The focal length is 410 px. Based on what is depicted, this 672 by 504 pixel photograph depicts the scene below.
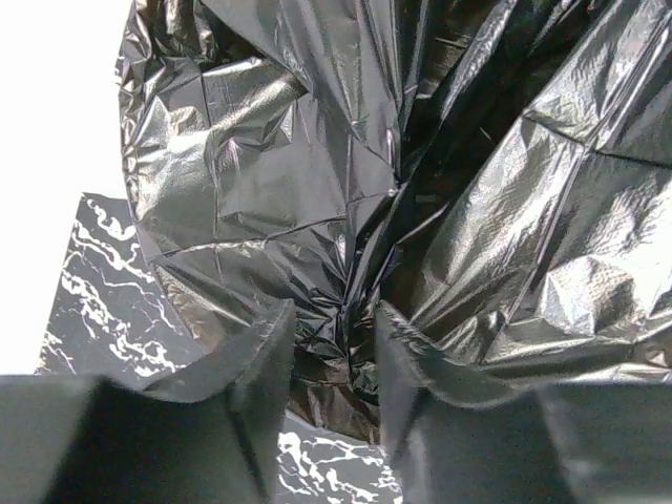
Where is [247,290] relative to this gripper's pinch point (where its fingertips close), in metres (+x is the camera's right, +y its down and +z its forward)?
(-0.034, -0.005, 0.016)

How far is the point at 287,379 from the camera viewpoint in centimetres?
13.5

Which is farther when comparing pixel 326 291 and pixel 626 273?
pixel 326 291

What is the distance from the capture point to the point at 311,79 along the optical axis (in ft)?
0.535

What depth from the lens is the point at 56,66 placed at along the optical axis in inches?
19.33

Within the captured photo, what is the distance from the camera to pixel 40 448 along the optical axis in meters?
0.031

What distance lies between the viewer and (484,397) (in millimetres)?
66

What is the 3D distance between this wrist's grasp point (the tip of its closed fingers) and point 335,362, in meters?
0.022

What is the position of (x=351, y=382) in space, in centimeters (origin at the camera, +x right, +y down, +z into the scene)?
(0.5, 4.7, 15.3)

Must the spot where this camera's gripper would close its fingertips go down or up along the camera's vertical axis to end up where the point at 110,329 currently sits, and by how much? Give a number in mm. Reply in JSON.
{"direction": "down", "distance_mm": 81}

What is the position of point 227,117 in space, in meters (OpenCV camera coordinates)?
(-0.050, -0.063, 0.186)

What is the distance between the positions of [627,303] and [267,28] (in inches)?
6.50

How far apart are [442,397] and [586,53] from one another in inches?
4.68

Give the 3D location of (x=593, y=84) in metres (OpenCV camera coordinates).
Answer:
(0.079, -0.053, 0.124)

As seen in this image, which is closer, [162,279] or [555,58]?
[555,58]

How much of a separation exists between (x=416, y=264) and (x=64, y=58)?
1.838 feet

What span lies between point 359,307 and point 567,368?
0.069m

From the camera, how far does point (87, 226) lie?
0.570 meters

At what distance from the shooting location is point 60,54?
1.606 feet

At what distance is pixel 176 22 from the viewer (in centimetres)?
18.8

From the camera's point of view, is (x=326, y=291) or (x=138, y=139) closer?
(x=326, y=291)

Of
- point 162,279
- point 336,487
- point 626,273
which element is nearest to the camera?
point 626,273

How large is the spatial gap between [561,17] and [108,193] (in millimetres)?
489

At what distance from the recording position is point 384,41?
0.133 metres

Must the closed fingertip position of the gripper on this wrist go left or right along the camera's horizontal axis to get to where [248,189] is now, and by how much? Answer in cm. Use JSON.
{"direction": "left", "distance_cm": 3.3}

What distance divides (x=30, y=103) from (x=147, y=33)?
414 millimetres

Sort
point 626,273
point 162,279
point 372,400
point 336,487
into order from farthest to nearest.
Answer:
point 336,487 → point 162,279 → point 372,400 → point 626,273
